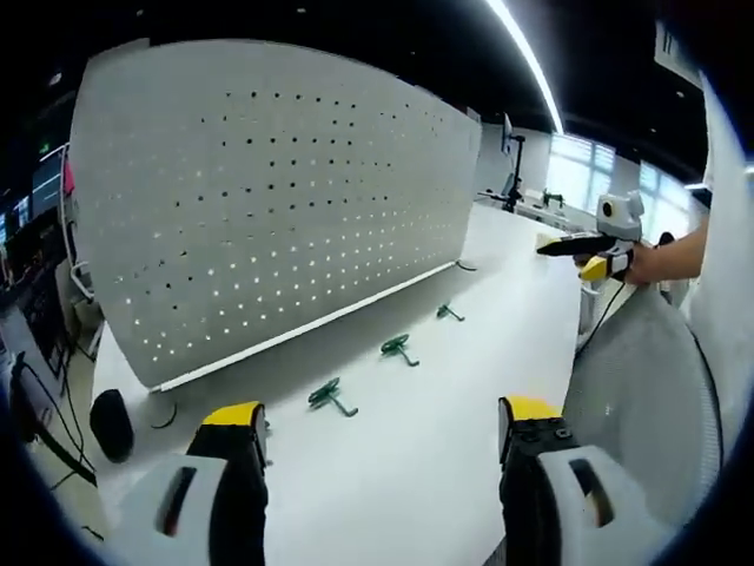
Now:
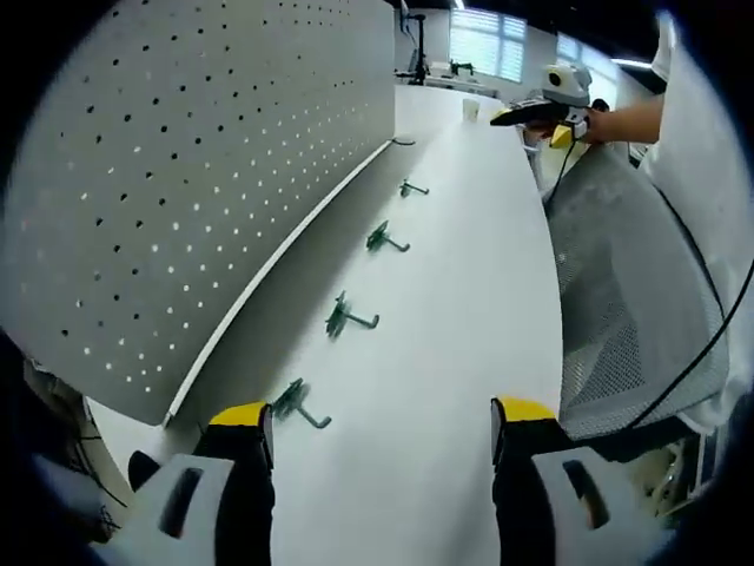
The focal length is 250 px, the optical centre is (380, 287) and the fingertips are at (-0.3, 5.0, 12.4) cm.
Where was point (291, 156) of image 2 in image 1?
[360, 247]
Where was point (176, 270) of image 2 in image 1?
[220, 295]
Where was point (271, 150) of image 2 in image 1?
[345, 236]
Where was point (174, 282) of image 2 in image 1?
[214, 304]
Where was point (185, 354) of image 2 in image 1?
[198, 357]
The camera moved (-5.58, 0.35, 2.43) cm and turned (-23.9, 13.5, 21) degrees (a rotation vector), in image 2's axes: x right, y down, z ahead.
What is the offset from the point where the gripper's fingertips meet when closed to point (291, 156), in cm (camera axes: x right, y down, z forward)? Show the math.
In image 1: (360, 247)
Lens distortion: too large to triangulate
Estimated depth: about 25.6 cm
Right of the camera: about -10.6 cm
Down from the camera: about -15.8 cm
Offset = (right, down, depth) - fingertips = (-10.6, -15.8, 25.6) - (-0.3, 5.0, 12.4) = (-10.3, -20.8, 13.2) cm
Would the fingertips close on that exact spot? no
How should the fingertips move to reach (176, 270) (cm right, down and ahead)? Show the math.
In image 1: (220, 295)
Lens distortion: too large to triangulate
Estimated depth: about 15.9 cm
Right of the camera: about -17.4 cm
Down from the camera: about -1.5 cm
Offset = (right, down, depth) - fingertips = (-17.4, -1.5, 15.9) - (-0.3, 5.0, 12.4) = (-17.1, -6.5, 3.5) cm
Would the fingertips close on that exact spot? no
